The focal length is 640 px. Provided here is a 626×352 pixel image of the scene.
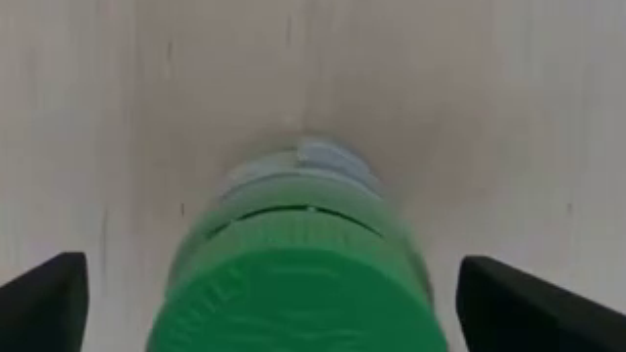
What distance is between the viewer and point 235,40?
172mm

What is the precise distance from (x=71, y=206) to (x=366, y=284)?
0.400 ft

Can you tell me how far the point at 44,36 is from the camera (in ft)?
0.558

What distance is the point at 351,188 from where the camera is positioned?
11.7cm

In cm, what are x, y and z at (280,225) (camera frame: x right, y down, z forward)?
(-0.5, 0.7, 9.2)

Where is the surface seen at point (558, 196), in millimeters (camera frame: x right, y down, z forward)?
(65, 6, 183)

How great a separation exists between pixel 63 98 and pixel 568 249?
0.480ft

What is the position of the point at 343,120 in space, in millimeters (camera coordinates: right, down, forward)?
(7, -15, 177)

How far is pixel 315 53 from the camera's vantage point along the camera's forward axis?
174mm

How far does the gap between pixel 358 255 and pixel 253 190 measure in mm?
30

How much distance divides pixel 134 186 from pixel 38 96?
0.038m

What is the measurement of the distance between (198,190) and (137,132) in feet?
0.079

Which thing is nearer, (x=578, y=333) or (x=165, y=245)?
(x=578, y=333)

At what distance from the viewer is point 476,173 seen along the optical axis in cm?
18.1

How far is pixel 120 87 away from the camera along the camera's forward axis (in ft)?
0.569

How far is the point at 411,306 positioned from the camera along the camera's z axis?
0.284 feet

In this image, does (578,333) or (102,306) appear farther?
(102,306)

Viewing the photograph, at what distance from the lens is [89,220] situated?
0.592 feet

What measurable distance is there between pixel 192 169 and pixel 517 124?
0.088 meters

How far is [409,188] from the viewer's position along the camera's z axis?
0.181 m
